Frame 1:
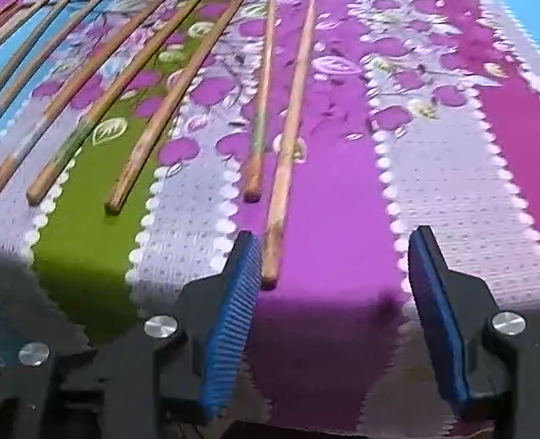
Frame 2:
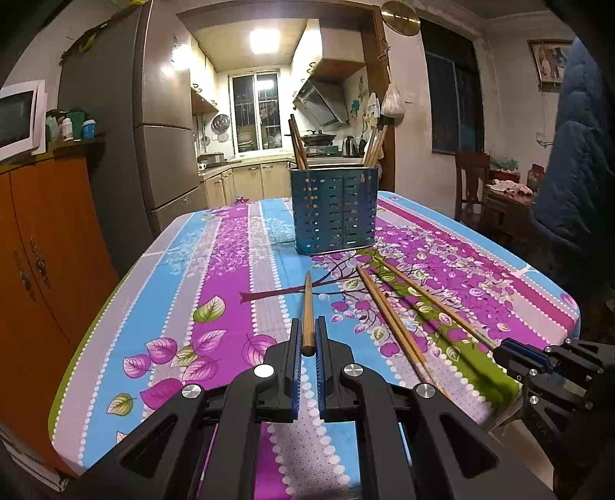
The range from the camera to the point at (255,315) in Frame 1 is 14.8 centimetres.
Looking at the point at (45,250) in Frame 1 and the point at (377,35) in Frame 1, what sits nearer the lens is the point at (45,250) in Frame 1.
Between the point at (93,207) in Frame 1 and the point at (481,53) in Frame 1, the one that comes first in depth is the point at (93,207) in Frame 1.
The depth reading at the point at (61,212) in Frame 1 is 17.4 centimetres.
